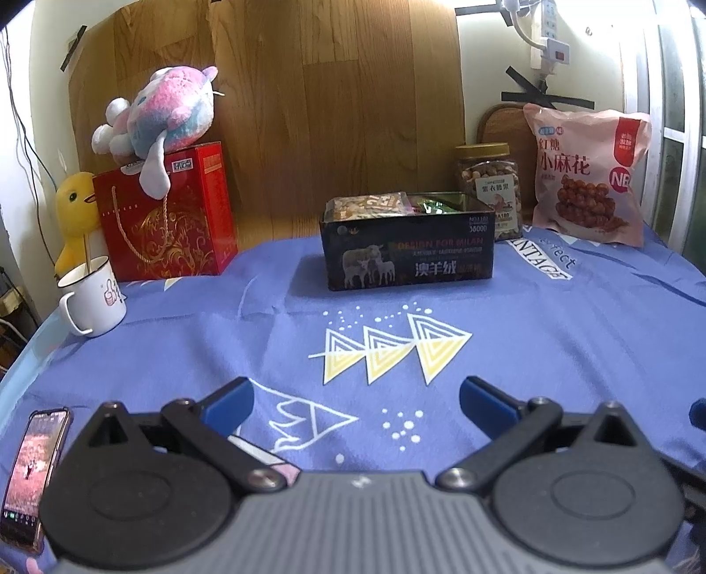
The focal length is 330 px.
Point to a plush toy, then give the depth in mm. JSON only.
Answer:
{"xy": [163, 115], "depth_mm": 324}

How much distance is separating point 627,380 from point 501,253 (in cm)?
27.2

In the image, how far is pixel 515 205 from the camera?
46.4 centimetres

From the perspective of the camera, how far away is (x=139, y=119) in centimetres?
31.8

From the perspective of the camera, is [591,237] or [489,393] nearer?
[489,393]

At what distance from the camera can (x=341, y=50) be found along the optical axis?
408 mm

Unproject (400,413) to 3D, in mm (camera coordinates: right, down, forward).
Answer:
(29, 81, 231)

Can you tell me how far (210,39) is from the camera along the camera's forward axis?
374 millimetres

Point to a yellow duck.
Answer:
(75, 212)

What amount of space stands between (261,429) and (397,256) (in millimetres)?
239

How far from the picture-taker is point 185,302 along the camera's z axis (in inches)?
15.05

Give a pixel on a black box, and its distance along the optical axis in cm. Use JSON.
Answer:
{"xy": [408, 252], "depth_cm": 36.9}

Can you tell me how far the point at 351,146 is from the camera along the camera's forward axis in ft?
1.66

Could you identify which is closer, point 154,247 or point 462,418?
point 462,418

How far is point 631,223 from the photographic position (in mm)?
402

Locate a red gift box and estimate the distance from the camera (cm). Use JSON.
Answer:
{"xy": [170, 217], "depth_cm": 41.5}

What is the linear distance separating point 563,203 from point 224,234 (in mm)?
568

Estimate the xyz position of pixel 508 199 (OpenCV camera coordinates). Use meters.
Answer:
(0.229, -0.159, 0.457)

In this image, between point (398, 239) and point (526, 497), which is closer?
point (526, 497)

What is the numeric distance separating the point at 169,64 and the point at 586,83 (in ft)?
2.61

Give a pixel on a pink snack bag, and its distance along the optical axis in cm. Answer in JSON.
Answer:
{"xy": [587, 177], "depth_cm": 41.1}

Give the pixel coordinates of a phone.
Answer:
(33, 464)

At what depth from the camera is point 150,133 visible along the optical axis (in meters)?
0.33
